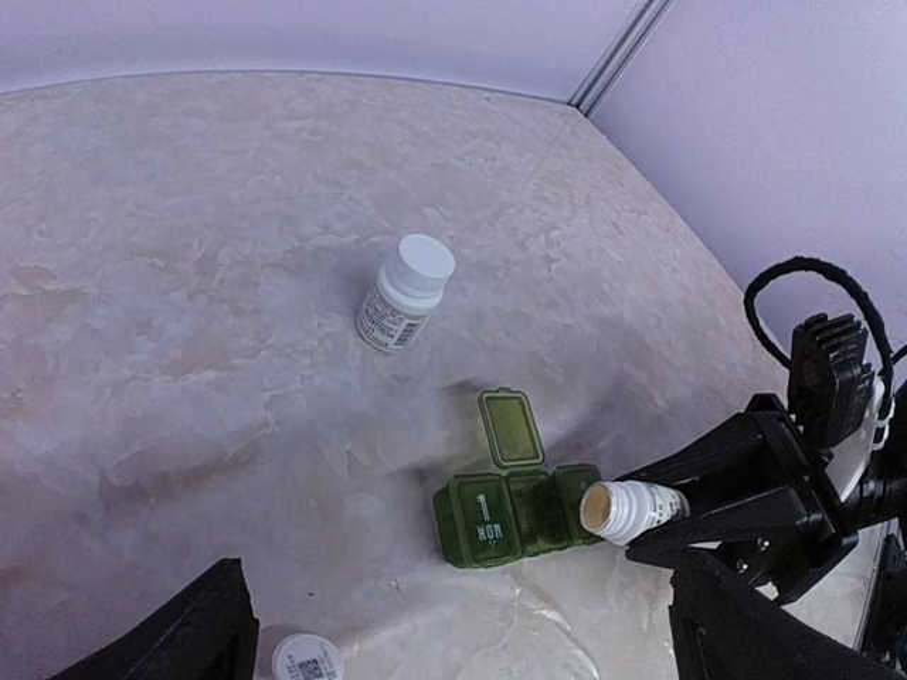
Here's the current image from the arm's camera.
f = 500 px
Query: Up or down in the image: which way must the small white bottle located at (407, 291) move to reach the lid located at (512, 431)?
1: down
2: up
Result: 1
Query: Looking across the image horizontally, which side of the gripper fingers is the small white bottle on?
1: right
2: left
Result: 2
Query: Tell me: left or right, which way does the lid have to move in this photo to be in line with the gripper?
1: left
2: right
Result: 1
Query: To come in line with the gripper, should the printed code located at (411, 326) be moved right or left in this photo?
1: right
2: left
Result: 1
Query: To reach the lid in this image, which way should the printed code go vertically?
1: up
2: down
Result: 2
